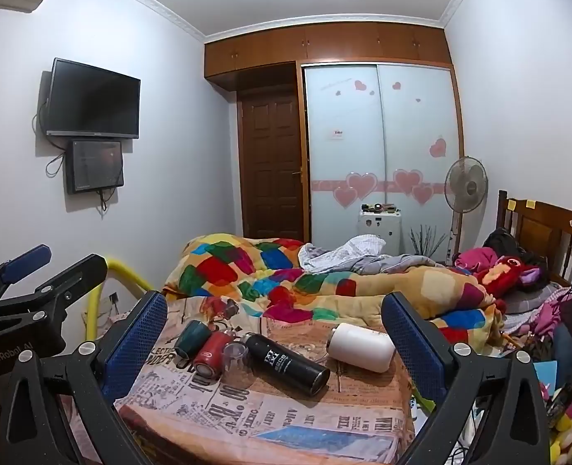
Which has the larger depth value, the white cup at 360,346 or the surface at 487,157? surface at 487,157
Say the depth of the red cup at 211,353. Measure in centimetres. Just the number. 48.2
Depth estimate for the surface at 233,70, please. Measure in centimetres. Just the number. 220.8
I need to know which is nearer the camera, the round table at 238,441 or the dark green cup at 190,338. round table
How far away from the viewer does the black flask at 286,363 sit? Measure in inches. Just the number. 17.7
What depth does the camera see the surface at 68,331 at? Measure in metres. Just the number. 0.961
